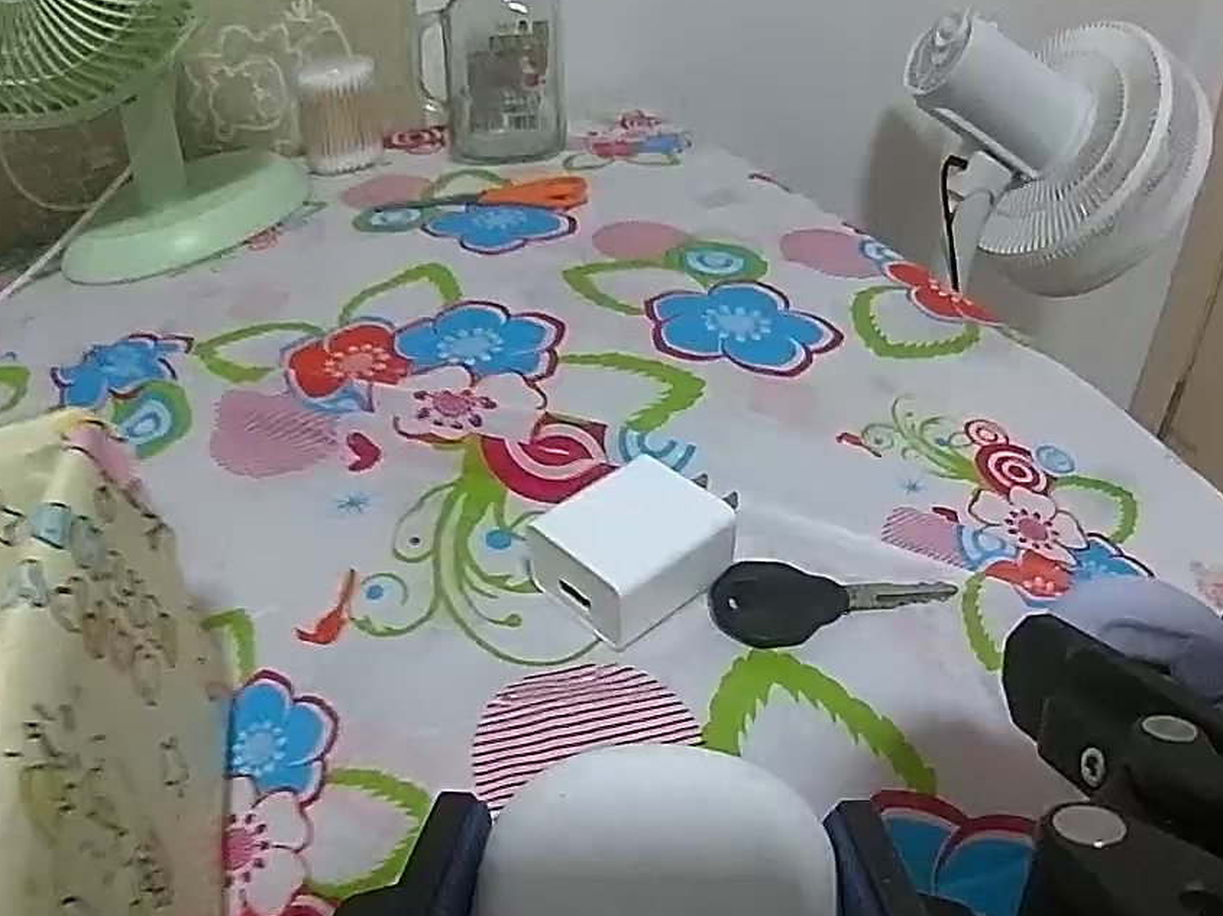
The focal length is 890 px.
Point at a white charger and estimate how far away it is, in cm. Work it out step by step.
Pixel: (634, 546)
Opposite edges: (592, 485), (676, 608)
Size in pixels = √((676 − 592)² + (608 − 485)²) = 149 px
True size ≈ 4.2 cm
Depth = focal length × true size / size in pixels = 890 × 4.2 / 149 = 25.1 cm
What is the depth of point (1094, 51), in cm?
62.9
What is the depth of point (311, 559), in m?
0.266
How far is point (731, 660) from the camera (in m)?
0.239
